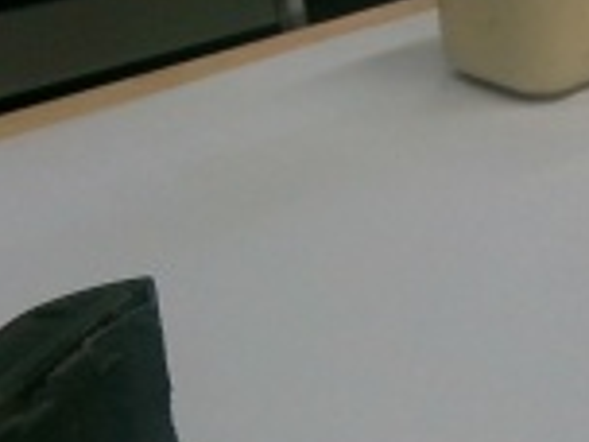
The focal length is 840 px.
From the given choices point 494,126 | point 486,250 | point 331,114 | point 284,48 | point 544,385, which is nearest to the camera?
point 544,385

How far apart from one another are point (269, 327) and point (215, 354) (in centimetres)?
1.9

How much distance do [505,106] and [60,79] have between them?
1.622 metres

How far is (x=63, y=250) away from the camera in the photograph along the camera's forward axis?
1.121 ft

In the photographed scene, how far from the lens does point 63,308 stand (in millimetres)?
90

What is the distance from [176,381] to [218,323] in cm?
3.0

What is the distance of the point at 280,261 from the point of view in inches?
12.05

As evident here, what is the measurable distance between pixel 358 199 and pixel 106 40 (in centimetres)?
167.7

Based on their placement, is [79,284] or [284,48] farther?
[284,48]

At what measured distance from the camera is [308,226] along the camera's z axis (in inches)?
12.84

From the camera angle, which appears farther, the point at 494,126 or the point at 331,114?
the point at 331,114

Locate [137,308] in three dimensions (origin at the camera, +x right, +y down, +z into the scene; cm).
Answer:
(-1.5, 0.9, 9.0)

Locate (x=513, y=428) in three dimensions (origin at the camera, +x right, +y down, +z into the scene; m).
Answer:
(0.056, 0.054, 0.209)

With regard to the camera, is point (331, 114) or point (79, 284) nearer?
point (79, 284)

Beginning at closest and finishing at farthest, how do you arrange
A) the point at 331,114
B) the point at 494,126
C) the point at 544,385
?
the point at 544,385, the point at 494,126, the point at 331,114

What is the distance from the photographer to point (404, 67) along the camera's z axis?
470mm

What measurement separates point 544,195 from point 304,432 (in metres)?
0.145

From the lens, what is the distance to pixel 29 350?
81 mm

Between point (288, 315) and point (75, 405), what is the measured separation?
0.649 feet

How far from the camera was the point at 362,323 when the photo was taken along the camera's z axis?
10.37 inches

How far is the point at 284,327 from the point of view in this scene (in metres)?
0.270

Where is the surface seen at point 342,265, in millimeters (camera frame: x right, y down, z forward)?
(18, 16, 297)

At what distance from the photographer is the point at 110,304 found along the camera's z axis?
0.293ft
